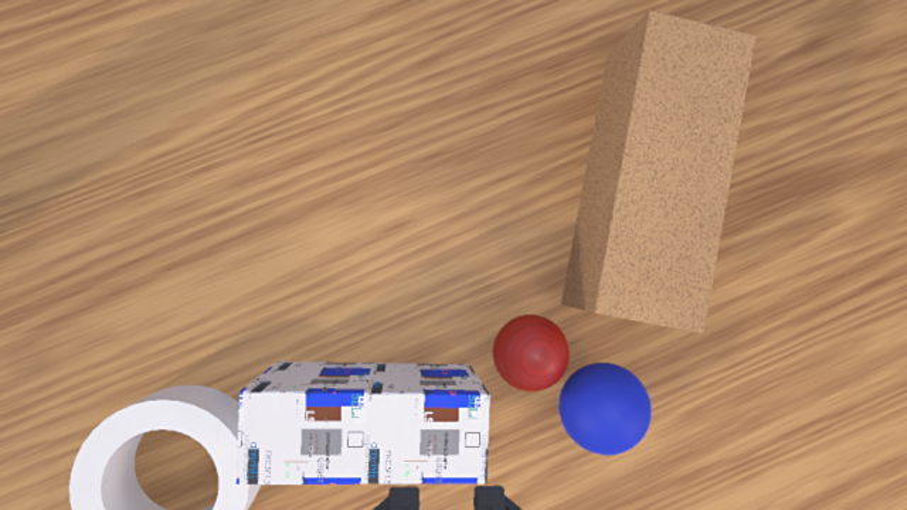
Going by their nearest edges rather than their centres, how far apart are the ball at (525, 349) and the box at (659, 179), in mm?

around 18 millimeters

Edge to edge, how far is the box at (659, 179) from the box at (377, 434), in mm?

around 87 millimeters

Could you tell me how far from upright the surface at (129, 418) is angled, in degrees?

around 90°

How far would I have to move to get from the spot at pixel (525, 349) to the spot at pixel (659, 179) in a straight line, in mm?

around 147 millimeters

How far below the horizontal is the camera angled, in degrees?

around 85°

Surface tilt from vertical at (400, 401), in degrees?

around 88°

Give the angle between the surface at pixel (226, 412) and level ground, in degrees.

around 90°

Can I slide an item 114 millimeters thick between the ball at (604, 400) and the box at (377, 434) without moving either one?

no

